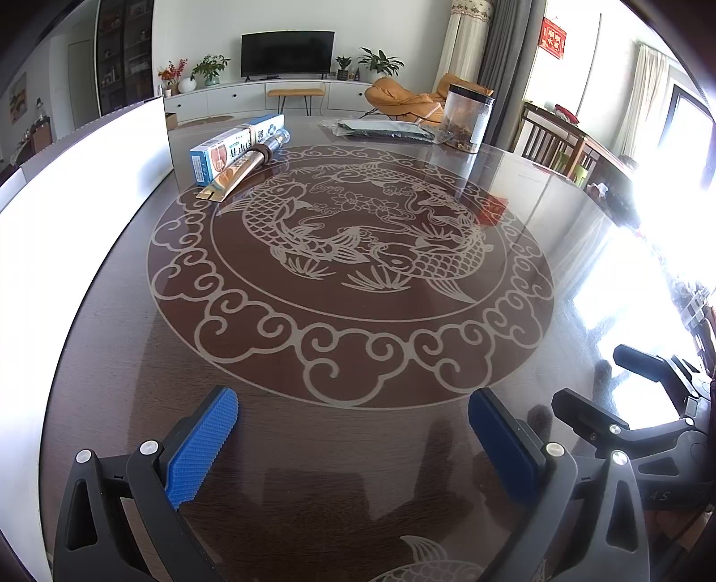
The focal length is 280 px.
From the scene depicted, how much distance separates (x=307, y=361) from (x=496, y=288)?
0.145 meters

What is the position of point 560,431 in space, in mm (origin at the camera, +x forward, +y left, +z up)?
(118, -126, -72)

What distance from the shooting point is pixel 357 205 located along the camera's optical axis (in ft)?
0.740

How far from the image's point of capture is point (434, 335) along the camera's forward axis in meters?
0.151

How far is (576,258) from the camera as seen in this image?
243mm

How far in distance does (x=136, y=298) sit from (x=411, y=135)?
446 millimetres

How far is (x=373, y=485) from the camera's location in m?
0.099

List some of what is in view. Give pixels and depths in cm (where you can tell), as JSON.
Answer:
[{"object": "slim orange-capped tube", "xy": [244, 168], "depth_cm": 23.2}, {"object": "flat dark pouch", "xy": [385, 130], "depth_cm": 37.2}, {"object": "clear jar", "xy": [466, 117]}, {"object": "table", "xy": [581, 251], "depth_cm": 25.9}]

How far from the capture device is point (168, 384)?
113mm

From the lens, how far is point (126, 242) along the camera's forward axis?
0.172m

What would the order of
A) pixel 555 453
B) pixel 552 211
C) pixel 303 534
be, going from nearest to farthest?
pixel 555 453 → pixel 303 534 → pixel 552 211

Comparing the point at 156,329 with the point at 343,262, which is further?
the point at 343,262

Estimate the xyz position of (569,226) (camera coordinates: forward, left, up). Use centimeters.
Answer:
(30.0, -32.4, 12.5)

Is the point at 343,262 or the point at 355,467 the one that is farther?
the point at 343,262

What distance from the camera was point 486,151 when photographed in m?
0.443

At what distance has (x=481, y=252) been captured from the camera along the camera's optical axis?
20.8 centimetres

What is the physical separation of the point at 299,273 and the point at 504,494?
0.559 ft

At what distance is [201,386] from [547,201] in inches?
19.80
